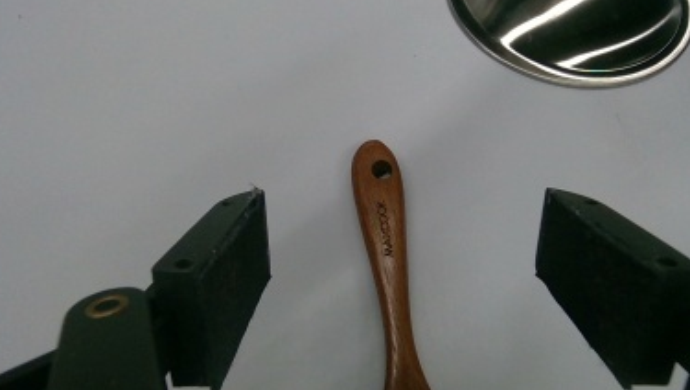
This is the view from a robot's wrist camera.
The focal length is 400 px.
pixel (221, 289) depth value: 8 cm
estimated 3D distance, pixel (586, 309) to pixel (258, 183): 15 cm
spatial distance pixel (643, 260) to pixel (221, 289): 8 cm
